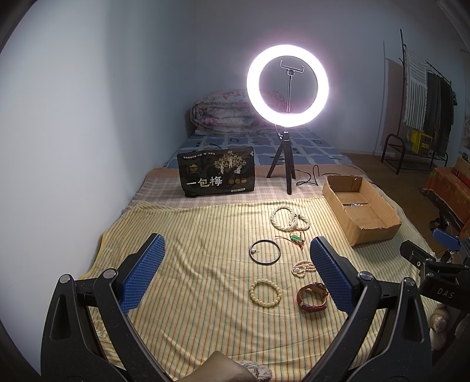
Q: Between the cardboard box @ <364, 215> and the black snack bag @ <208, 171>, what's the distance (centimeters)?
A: From the cardboard box @ <364, 215> to the black snack bag @ <208, 171> it is 50.5 cm.
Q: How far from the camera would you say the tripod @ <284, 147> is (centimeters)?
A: The range from the camera to the tripod @ <284, 147> is 56.5 cm.
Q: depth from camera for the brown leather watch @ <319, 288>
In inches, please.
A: From the viewpoint of this photo, the brown leather watch @ <319, 288> is 10.6 in away.
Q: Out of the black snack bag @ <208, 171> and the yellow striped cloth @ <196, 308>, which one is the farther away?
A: Of the black snack bag @ <208, 171> and the yellow striped cloth @ <196, 308>, the one farther from the camera is the black snack bag.
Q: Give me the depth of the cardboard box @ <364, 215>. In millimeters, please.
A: Measured from the camera, the cardboard box @ <364, 215> is 440 mm away.
